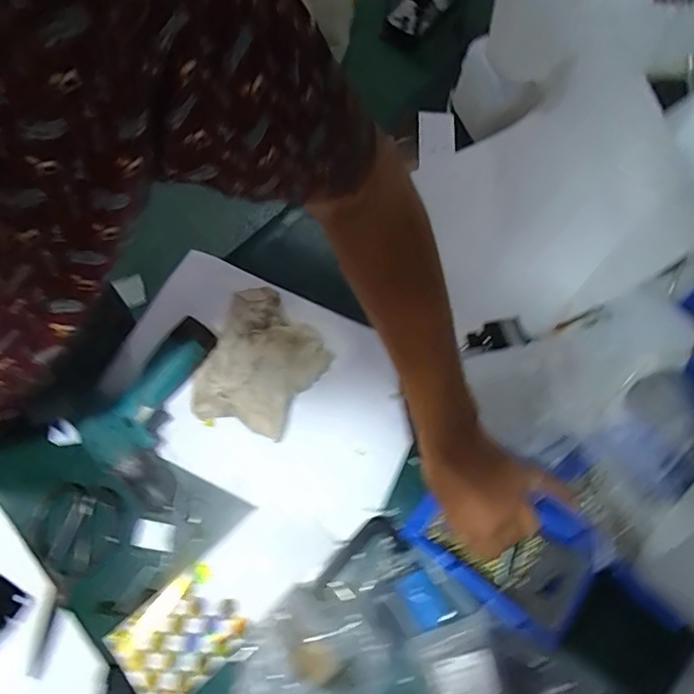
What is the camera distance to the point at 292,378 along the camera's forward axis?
650 millimetres

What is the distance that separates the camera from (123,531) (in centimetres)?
60.6

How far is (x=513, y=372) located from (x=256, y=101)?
0.417m

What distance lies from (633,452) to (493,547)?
0.676 ft

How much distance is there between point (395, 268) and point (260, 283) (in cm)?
32.7

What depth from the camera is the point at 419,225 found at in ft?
1.321

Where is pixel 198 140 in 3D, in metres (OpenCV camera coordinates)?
(-0.080, -0.111, 0.276)

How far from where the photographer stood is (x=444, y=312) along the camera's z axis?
0.430 meters

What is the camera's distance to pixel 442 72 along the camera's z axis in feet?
5.628

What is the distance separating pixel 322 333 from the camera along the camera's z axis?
2.267 ft

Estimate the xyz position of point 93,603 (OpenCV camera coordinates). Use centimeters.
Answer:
(-28.8, 29.2, 58.3)

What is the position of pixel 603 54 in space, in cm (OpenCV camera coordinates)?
(27.8, -31.6, 55.4)

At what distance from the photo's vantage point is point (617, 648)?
1.776 ft

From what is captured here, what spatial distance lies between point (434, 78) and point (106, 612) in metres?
1.766

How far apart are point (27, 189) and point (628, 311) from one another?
0.599 meters

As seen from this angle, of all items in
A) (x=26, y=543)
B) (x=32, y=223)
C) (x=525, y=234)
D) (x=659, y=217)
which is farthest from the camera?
(x=525, y=234)

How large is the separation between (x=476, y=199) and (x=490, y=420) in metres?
0.324

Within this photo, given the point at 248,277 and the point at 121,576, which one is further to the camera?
the point at 248,277

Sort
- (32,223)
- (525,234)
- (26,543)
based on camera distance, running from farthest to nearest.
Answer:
(525,234)
(26,543)
(32,223)

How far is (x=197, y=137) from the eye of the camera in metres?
0.275

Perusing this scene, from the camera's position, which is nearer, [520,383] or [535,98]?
[520,383]

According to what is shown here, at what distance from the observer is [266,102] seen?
10.62 inches

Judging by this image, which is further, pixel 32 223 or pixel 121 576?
pixel 121 576
